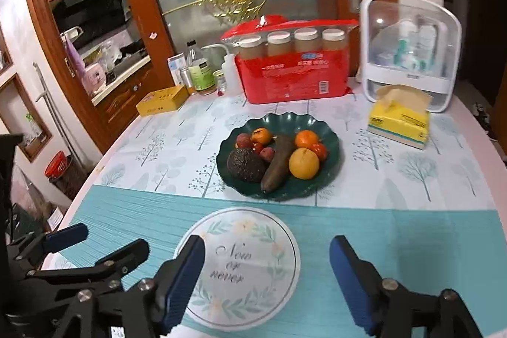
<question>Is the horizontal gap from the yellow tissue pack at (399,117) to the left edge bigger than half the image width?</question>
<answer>yes</answer>
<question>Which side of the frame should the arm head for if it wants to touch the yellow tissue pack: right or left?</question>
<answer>right</answer>
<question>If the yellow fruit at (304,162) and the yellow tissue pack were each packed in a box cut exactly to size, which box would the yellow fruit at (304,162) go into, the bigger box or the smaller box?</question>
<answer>the smaller box</answer>
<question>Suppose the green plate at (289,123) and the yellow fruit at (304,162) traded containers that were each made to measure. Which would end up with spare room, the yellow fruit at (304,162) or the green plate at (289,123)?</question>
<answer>the yellow fruit</answer>
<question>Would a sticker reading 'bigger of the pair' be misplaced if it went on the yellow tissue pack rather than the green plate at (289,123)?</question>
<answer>yes</answer>
